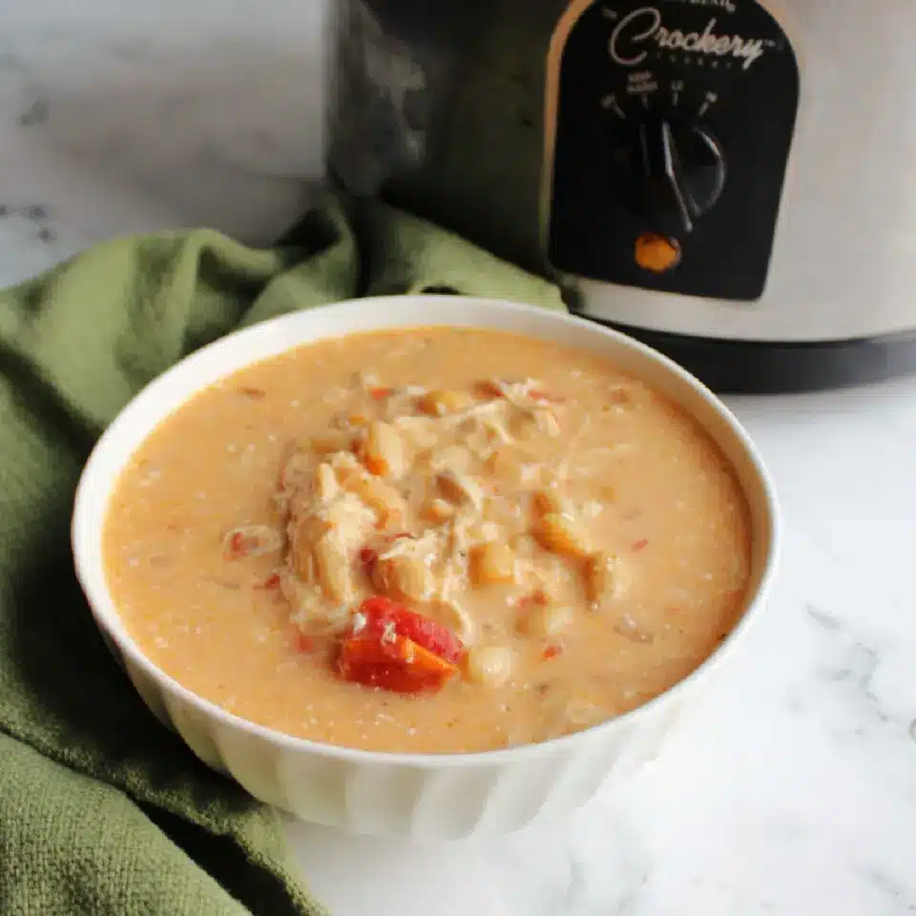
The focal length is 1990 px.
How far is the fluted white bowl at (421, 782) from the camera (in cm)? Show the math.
Edge pixels: (70, 548), (776, 548)
Actual size ~ 17.5 cm
Size in the image = 776 - 70 = 706 px
Distance from the camera = focal length * actual size / size in the image = 1990 * 17.5 / 706 = 49.3 cm
